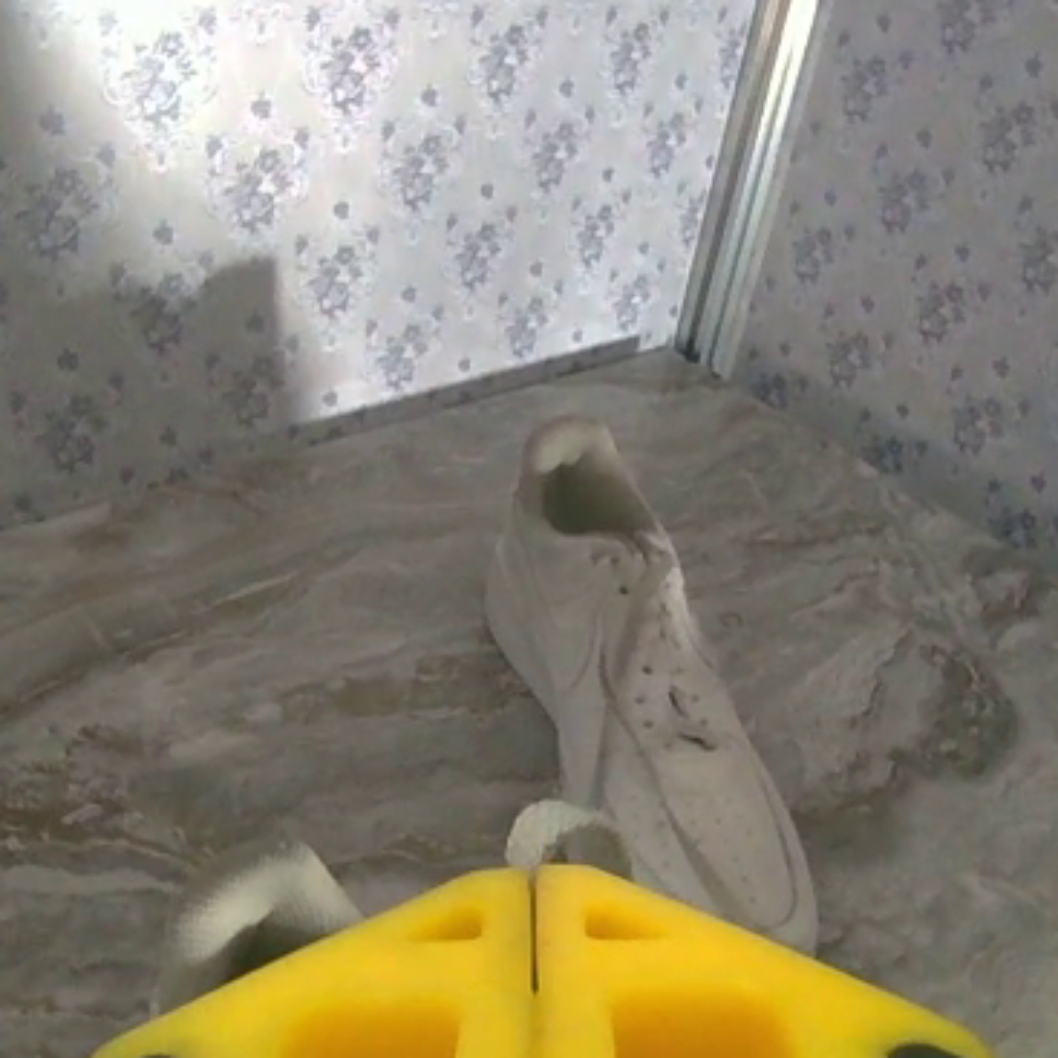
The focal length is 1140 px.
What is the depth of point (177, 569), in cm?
60.9
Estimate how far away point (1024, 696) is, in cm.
62.3
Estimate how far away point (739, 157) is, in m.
0.896
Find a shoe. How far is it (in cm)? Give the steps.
Location: (592, 624)
Edge pixels: (557, 740), (715, 671)
Apparent size = sqrt((715 - 557)^2 + (740 - 671)^2) = 172 px
Actual size ≈ 7.6 cm
Distance = focal length * actual size / apparent size = 1140 * 7.6 / 172 = 50.4 cm
